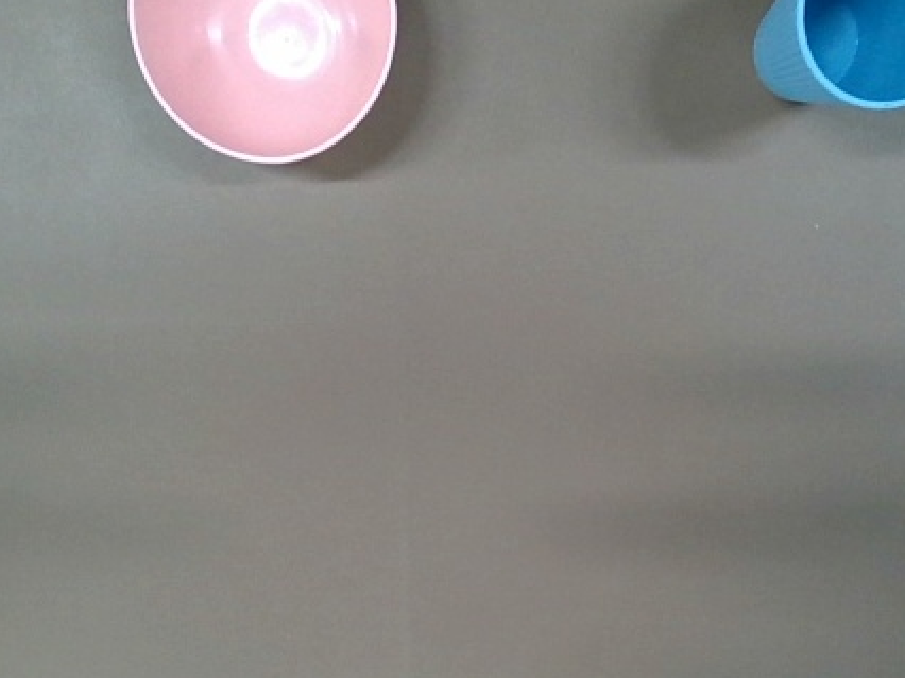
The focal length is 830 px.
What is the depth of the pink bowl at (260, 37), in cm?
43.1
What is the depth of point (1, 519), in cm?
56.0
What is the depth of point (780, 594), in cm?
54.0
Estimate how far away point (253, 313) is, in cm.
50.8
